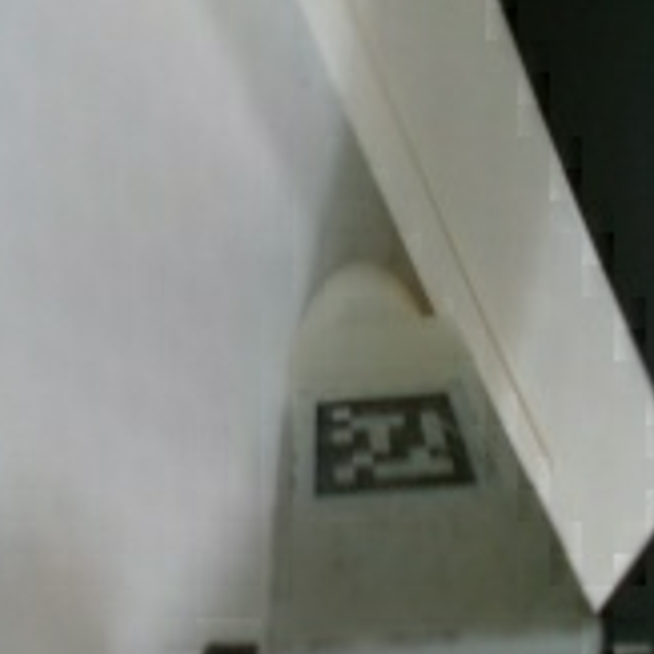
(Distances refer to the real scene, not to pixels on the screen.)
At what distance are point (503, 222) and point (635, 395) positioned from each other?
0.111 feet

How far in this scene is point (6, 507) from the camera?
145 mm

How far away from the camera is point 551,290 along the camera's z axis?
0.384ft

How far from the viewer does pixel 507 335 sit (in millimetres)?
118

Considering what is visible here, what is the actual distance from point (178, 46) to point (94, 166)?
2.3cm

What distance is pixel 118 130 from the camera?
0.442ft

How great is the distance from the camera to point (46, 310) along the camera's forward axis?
13.9 cm

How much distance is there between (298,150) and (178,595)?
0.07m

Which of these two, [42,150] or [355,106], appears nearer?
[355,106]

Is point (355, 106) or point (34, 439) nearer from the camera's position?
point (355, 106)

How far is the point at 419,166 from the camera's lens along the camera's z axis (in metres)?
0.11

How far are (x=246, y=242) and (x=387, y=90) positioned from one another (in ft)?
0.14

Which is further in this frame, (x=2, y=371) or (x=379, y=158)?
(x=2, y=371)

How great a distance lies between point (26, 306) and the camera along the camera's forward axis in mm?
139

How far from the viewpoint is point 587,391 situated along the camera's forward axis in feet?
0.39

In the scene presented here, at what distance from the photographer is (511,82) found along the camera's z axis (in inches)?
4.38

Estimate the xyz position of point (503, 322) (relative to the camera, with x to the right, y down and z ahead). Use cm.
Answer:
(3.3, 0.0, 11.8)

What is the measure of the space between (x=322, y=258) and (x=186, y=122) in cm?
3.3

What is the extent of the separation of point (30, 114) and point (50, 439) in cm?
3.9

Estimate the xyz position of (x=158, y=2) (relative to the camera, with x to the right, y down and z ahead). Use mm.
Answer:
(-34, -37, 132)

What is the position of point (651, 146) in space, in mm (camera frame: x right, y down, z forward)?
(75, -23, 143)
